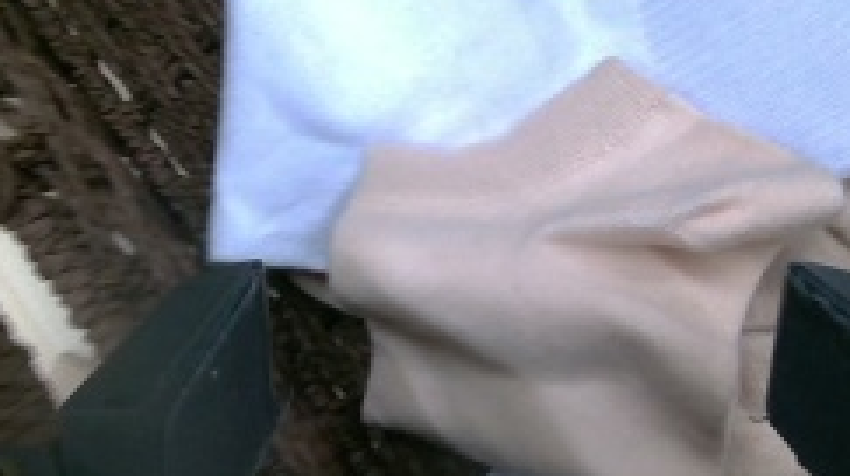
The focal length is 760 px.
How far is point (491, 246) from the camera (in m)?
0.14
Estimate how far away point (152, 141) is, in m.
0.20
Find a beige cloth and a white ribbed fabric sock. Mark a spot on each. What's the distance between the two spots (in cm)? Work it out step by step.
Beige cloth: pixel (554, 253), depth ~ 14.2 cm
White ribbed fabric sock: pixel (848, 8), depth ~ 14.7 cm
Gap in the image plane ~ 7.5 cm
Depth gap = 14.7 - 14.2 = 0.5 cm
Total distance = sqrt(gap in the image plane**2 + depth gap**2) = sqrt(7.5**2 + 0.5**2) = 7.5 cm
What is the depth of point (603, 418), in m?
0.15
